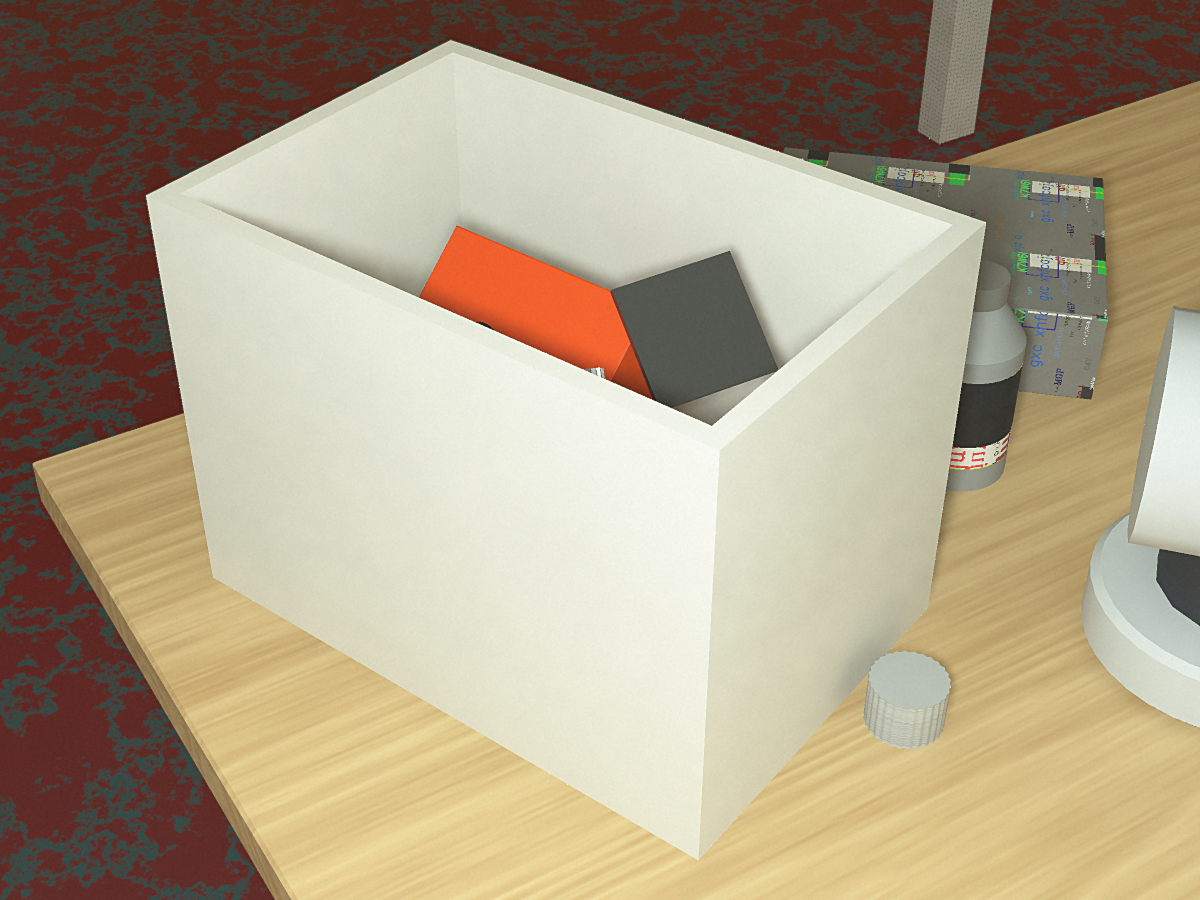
The distance of the cap at pixel (906, 699) from the tile at pixel (694, 330) is about 193mm.
The camera is separated from the cap at pixel (906, 699) by 798mm.
The tile at pixel (694, 330) lies at roughly 764mm from the camera.
In the real scene, the spot at pixel (469, 223) and the spot at pixel (976, 341) are separated by 271mm, point to point.
The distance between the lens and the spot at pixel (115, 6) is 3560mm.
The distance from the camera to the spot at pixel (621, 712) is 740mm.
When the spot at pixel (469, 223) and the spot at pixel (111, 384) are compared by distance to the camera, the closer is the spot at pixel (469, 223).
